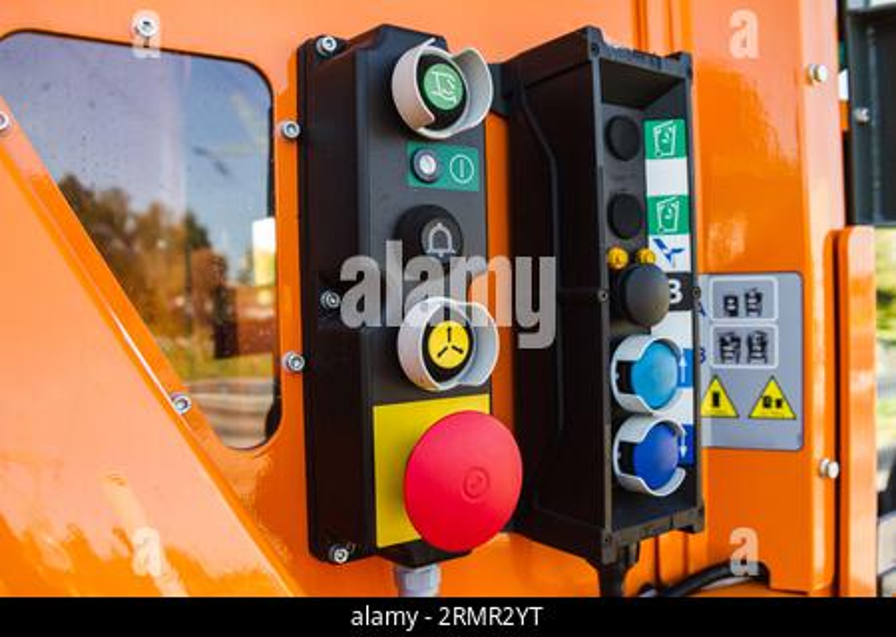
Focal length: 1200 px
Compute the depth of the yellow panel plate in camera coordinates. Answer in inches.
Answer:
26.7 inches
Give me the depth of the black control panel housing at (347, 229). Answer in inches.
Answer:
26.8 inches
Estimate how far from the lens the control panel at (399, 301) is. Answer in inches.
Answer:
26.7 inches
Where along the depth axis is the point at (863, 48), counting from the camera? Answer in inches.
Answer:
36.8 inches
Camera distance of the point at (855, 456)? Answer in inches.
Answer:
35.0 inches
Next, the distance between the point at (303, 355) and the black control panel housing at (347, 229). Answer in inches.
Answer:
3.4 inches
How far away from the viewer does the point at (303, 355) sit? Answer in inches.
Answer:
28.3 inches
